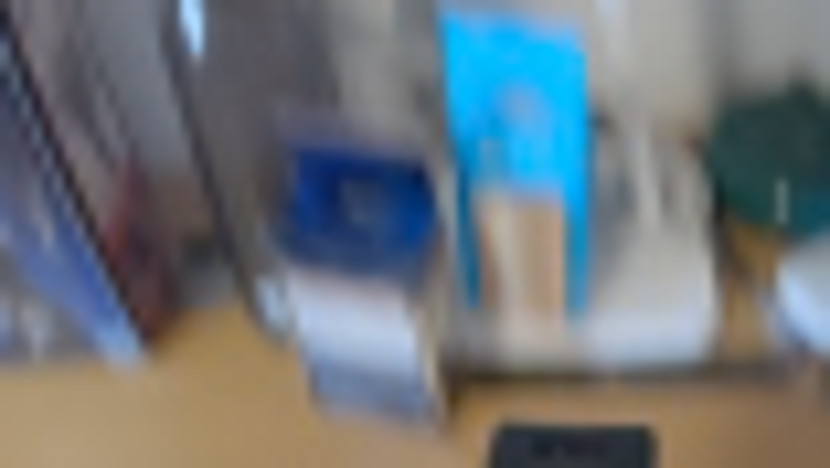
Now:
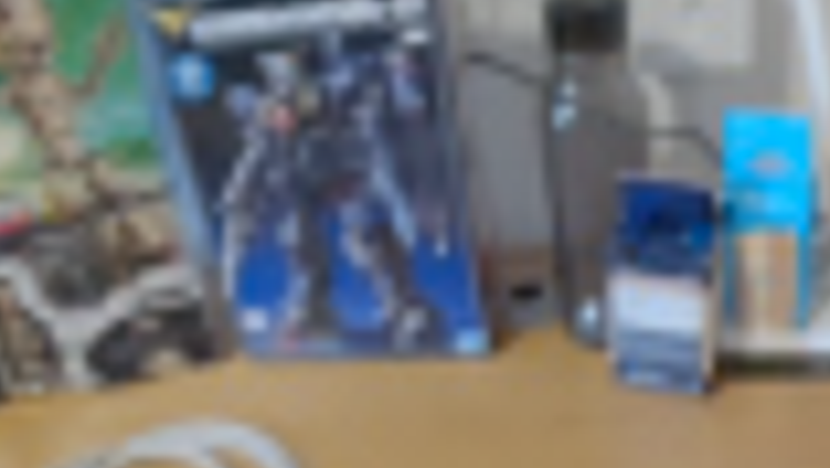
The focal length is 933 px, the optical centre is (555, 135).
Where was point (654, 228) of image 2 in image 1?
[333, 208]
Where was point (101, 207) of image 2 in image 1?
out of view
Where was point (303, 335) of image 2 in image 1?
out of view
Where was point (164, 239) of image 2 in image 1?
out of view
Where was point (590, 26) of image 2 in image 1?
out of view
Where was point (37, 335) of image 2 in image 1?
out of view
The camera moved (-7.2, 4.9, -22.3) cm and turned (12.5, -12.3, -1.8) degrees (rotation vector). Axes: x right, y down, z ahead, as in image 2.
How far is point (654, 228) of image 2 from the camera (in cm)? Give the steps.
In image 1: (333, 208)
Lens distortion: small
Corrected for the turn = (333, 208) rotated by (-12.5, 12.3, 1.8) degrees = (528, 411)
Shift in y = 411 − 228 = 183 px
Pixels from centre = 411 − 135 = 276 px
Depth = (focal length × move down − pixels from centre × move ahead) ÷ shift = (933 × 4.9 − 276 × (-22.3)) ÷ 183 = (4571.7 − (-6154.8)) ÷ 183 = 10726.5 ÷ 183 = 58.6 cm
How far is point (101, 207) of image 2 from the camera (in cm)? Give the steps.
In image 1: out of view, so can't triangulate
Depth by eye ≈ 61.3 cm
